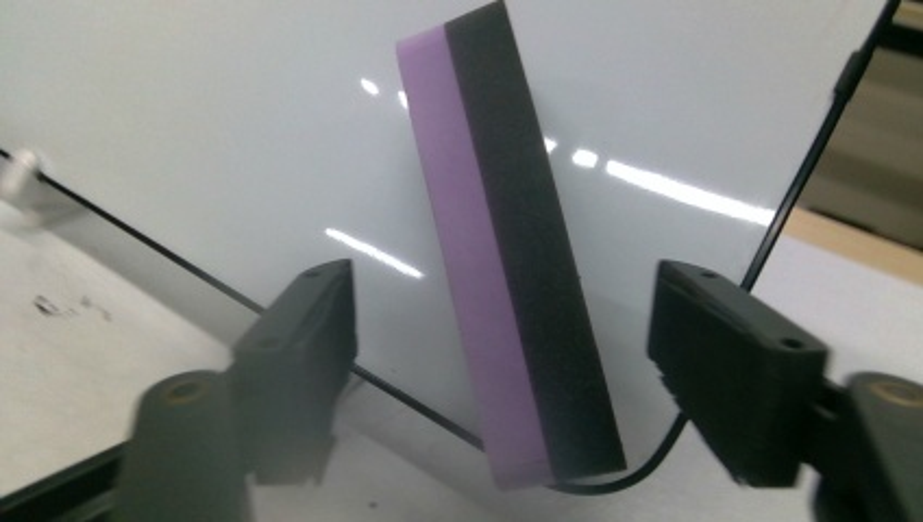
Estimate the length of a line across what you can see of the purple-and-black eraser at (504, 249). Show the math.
True size ~ 2.6 cm
Edge pixels: (444, 264), (567, 234)
Apparent size = sqrt((567 - 444)**2 + (264 - 234)**2) = 127 px
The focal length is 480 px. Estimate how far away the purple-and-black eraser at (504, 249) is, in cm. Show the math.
Depth = focal length * true size / apparent size = 480 * 2.6 / 127 = 9.8 cm
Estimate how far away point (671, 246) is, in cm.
13.7
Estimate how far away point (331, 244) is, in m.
0.165
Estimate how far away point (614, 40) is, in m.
0.145
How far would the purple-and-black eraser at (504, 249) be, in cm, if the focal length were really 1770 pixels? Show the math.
Depth = focal length * true size / apparent size = 1770 * 2.6 / 127 = 36.2 cm
